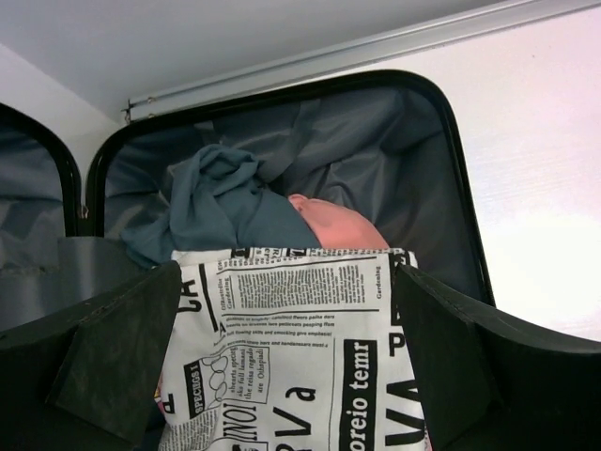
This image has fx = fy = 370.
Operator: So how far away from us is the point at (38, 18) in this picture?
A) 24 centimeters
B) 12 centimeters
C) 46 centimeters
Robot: C
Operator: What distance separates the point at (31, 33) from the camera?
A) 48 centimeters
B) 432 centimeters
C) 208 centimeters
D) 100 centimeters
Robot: A
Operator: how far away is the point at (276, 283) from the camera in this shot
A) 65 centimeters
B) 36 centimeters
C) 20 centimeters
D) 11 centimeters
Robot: B
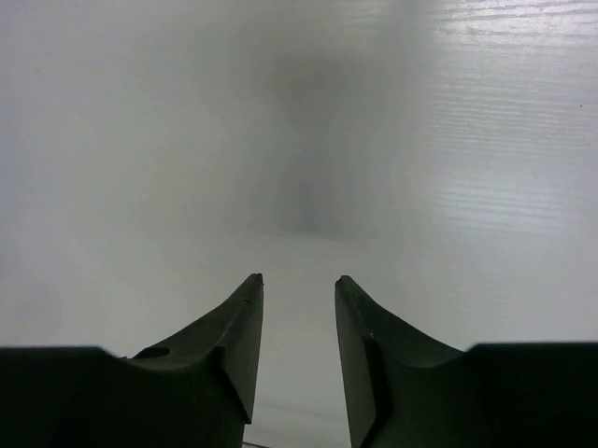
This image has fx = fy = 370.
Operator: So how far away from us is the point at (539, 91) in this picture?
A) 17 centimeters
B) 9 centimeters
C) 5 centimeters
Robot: A
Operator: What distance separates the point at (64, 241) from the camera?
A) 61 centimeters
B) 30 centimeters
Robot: B
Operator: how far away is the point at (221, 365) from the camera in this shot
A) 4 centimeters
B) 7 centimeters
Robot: B
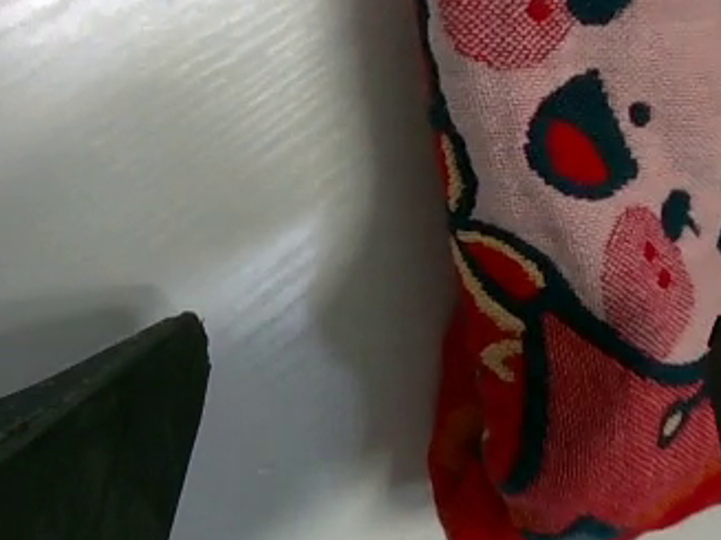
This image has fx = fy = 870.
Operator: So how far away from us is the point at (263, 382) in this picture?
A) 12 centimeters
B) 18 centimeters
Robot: B
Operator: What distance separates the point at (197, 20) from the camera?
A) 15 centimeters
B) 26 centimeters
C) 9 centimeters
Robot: A
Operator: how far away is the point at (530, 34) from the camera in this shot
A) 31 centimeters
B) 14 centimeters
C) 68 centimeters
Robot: B
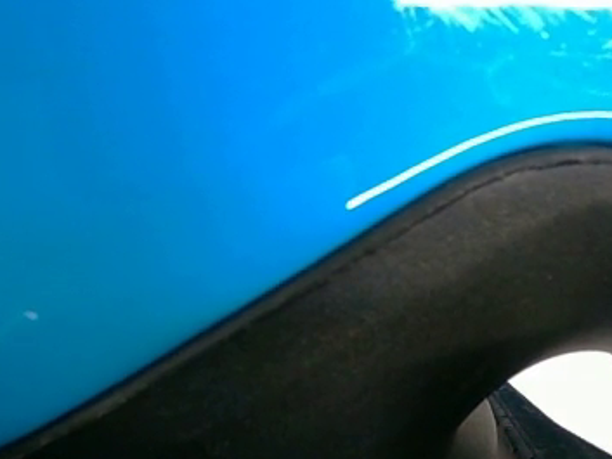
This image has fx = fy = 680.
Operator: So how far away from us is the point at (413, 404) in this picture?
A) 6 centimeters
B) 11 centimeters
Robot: A
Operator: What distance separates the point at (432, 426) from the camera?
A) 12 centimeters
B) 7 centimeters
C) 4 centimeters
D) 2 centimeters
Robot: B
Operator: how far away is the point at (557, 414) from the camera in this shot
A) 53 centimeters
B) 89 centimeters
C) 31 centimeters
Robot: C
